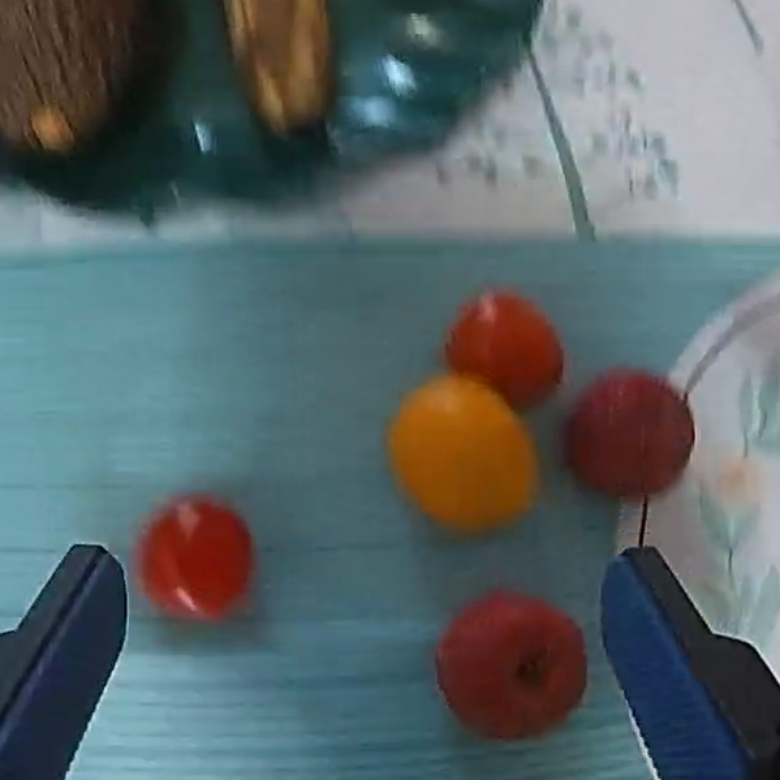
Operator: To bring the small red bumpy fruit at 513,662 to the middle of the view, should the image content be dragged left or right?
Robot: Left
Operator: Calling sorted(objects, key=lambda o: o.y) on pixel coordinates with y pointing down, which is first, the small red bumpy fruit at 513,662 or the orange at 462,456?
Robot: The orange
Operator: If objects in the photo were listed from top to bottom, which of the orange at 462,456 or the small red bumpy fruit at 513,662 would come earlier?
Robot: The orange
